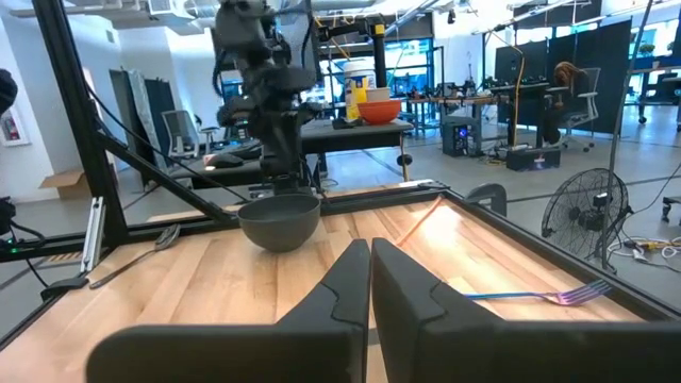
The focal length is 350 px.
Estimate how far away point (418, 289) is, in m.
0.071
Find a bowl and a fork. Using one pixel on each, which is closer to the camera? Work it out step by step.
Bowl: at (278, 222), depth ≈ 55.6 cm
Fork: at (576, 297), depth ≈ 40.2 cm
Comparison: 40.2 < 55.6
Closer: fork
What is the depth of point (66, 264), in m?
0.705
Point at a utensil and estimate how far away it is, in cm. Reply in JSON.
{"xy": [164, 244], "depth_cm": 67.1}
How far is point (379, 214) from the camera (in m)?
0.745
